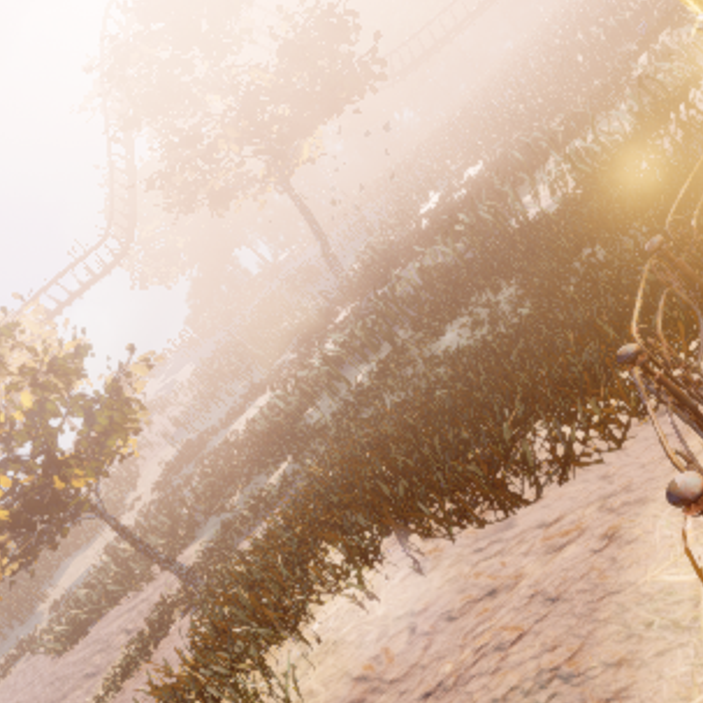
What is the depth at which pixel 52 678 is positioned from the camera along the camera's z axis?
17556 millimetres

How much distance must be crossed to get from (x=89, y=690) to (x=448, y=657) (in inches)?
554

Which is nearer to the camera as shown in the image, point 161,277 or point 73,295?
point 73,295

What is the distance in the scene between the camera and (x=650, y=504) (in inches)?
157

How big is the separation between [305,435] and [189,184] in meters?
19.9

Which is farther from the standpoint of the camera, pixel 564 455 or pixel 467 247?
pixel 467 247

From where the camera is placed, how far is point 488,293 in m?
14.8

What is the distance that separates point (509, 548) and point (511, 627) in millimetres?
1265

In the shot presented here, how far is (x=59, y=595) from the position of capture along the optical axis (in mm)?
29193

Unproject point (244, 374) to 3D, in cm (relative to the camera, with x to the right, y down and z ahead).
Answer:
(-548, 134, 3775)

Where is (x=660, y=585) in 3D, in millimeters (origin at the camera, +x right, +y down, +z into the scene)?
(1336, 1027, 3168)

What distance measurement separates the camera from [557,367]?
7.83m

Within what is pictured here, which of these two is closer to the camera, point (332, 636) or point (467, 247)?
point (332, 636)

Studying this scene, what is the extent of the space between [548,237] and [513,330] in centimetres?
448

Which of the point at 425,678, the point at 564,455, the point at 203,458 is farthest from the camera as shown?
the point at 203,458

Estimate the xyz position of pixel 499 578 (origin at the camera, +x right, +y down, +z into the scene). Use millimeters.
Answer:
(920, 1426, 4507)

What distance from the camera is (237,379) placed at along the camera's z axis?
124 feet

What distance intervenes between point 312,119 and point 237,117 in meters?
3.32

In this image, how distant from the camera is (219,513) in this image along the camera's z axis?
18.1 meters

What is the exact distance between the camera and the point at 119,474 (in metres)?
40.4

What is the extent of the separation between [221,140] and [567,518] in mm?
28192

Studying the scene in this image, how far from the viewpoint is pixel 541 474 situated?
590 centimetres

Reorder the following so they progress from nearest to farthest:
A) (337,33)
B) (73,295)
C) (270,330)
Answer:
(337,33)
(270,330)
(73,295)
